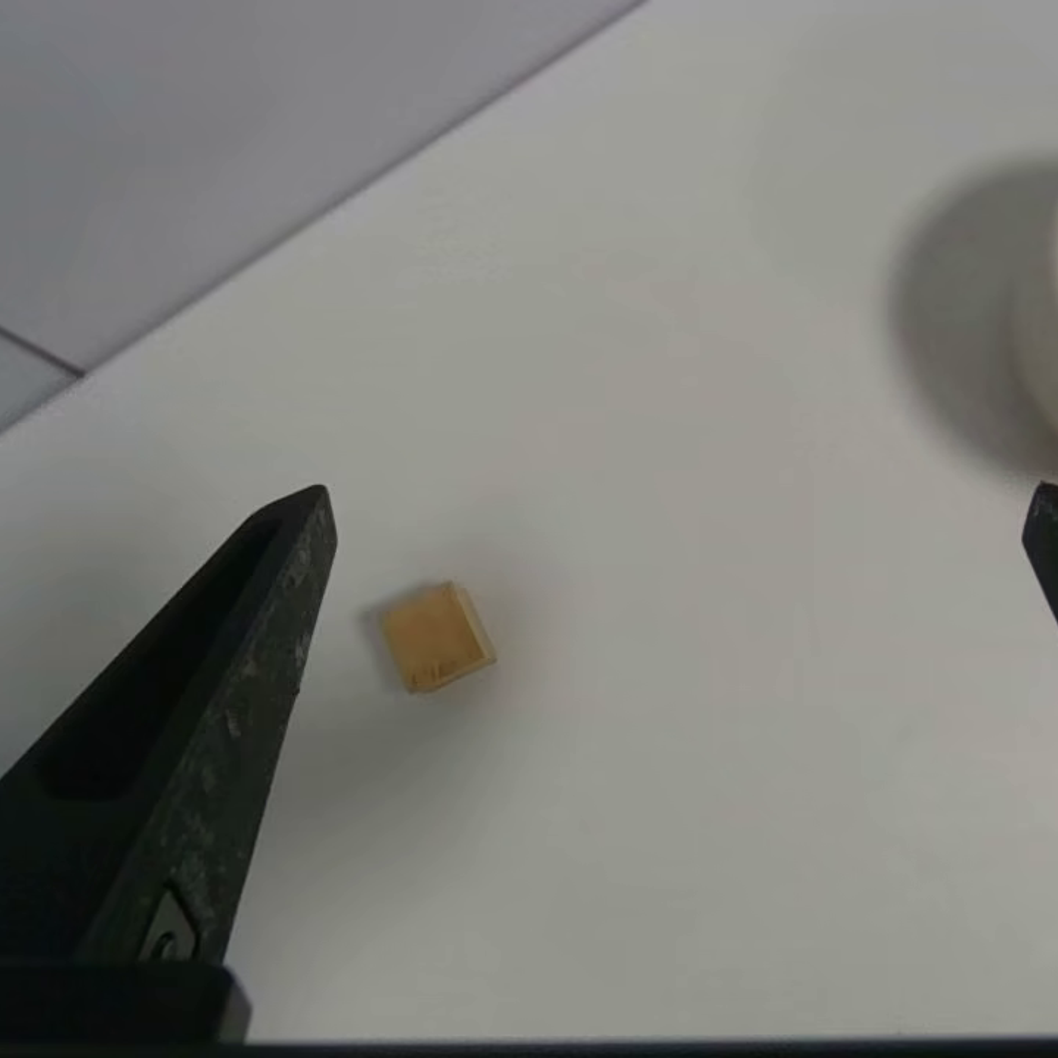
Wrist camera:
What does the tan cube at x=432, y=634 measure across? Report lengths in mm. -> The estimated width of the tan cube at x=432, y=634 is 28 mm.
